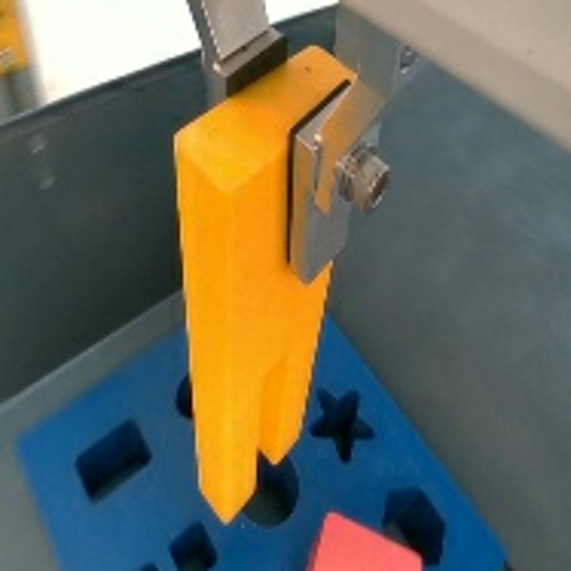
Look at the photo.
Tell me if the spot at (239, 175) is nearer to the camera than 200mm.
yes
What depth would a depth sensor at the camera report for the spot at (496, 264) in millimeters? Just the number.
372
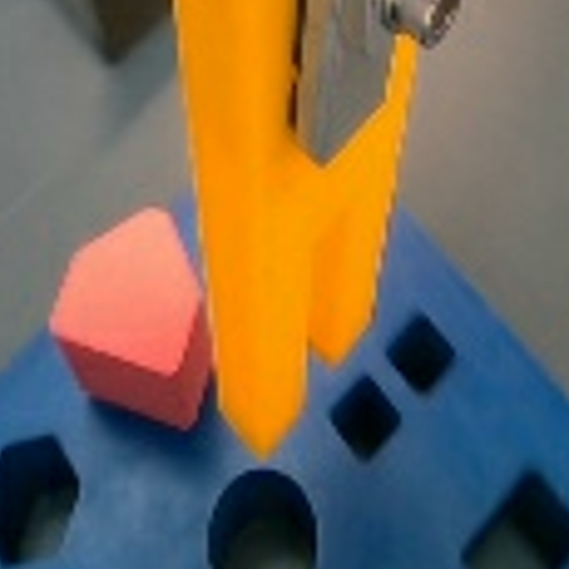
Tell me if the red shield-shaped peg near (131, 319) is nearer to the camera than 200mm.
no
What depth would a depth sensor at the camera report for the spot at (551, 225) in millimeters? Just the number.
411
